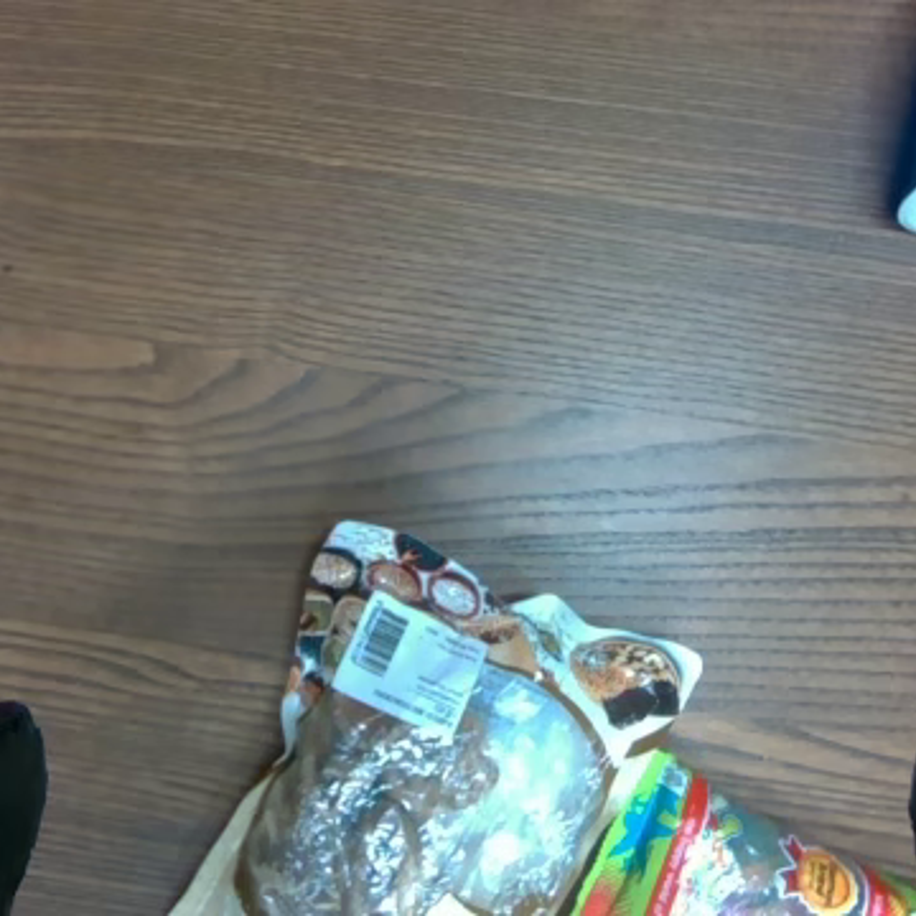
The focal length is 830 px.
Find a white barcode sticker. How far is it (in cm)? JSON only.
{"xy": [408, 670], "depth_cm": 30.5}
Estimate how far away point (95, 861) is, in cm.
33.2
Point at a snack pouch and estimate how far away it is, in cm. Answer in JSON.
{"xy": [482, 711], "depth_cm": 30.3}
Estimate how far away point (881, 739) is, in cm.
34.0
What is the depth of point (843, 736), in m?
0.340
